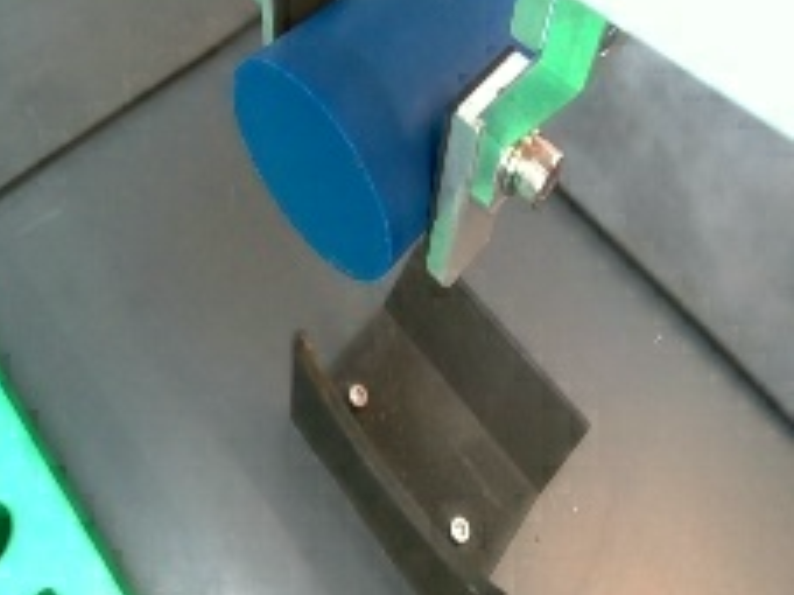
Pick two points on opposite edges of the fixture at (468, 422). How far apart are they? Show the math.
Real span ≈ 11.4 cm
Edges: (355, 507), (540, 369)
Span in the image = √((540 − 355)² + (507 − 369)²) = 231 px
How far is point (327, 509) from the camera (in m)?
0.29
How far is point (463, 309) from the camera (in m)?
0.31
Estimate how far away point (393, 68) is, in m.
0.12
